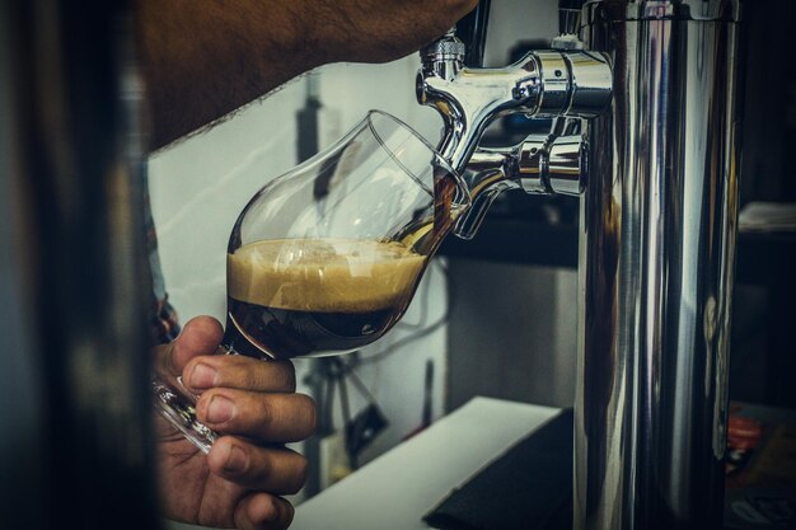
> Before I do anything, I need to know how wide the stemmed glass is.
3.1 inches
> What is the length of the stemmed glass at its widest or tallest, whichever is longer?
6.3 inches
